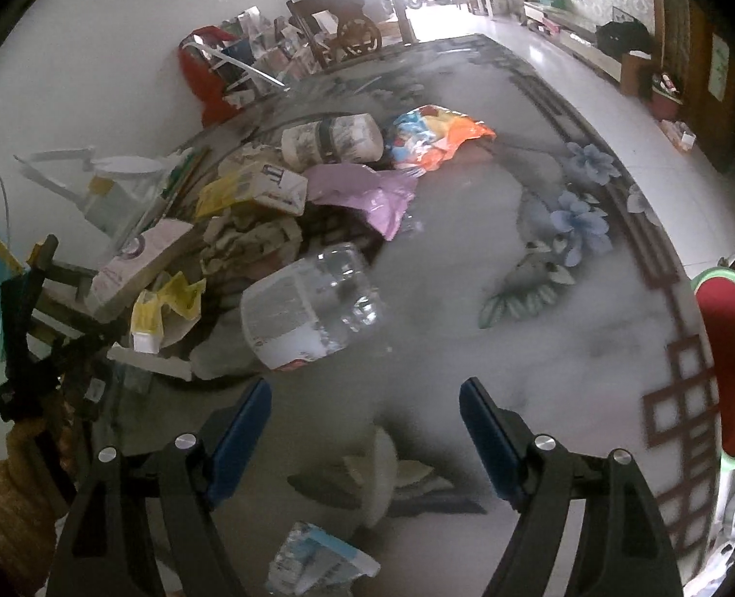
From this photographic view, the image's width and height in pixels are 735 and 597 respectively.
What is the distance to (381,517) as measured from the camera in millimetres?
152

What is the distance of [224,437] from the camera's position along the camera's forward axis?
74mm

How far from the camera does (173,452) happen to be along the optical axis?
0.203 feet

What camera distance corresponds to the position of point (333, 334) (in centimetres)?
18.1

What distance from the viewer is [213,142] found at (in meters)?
0.538

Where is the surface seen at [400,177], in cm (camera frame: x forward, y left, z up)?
(20.8, -2.4, 8.9)

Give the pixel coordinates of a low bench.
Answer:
[579,32]

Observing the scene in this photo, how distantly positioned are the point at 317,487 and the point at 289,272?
146 mm

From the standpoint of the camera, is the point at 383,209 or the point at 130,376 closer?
the point at 383,209

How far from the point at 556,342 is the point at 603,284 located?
61mm

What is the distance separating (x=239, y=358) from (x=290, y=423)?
6.8 centimetres

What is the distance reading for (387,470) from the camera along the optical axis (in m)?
0.165

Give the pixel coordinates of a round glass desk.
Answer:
(535, 289)

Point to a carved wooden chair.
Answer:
[350, 27]

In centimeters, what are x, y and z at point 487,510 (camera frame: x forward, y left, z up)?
(13.4, -7.2, -12.5)

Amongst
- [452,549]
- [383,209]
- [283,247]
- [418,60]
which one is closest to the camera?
[452,549]

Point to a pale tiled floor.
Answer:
(584, 90)

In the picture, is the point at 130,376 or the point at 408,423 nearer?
the point at 408,423

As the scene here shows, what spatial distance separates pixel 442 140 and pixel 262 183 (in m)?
0.152

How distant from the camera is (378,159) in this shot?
287 mm

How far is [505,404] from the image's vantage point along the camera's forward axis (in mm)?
160
